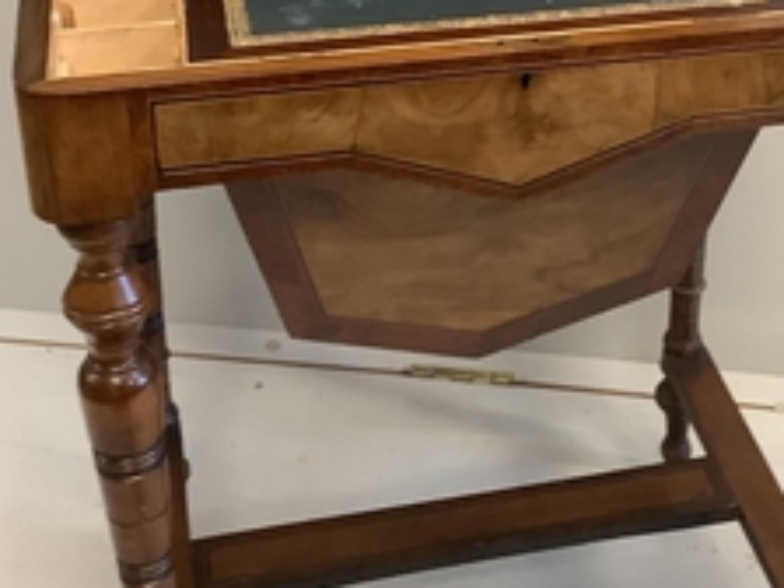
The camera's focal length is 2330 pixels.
Operator: How much does the brass hinge at column 460, row 376 measure along its longest side?
[A] 0.3 ft [B] 0.5 ft [C] 0.1 ft [D] 0.2 ft
Robot: [A] 0.3 ft
Operator: Which one is less deep in the scene, the brass hinge at column 460, row 376 or the drawer front?
[A] the brass hinge [B] the drawer front
Robot: [B] the drawer front
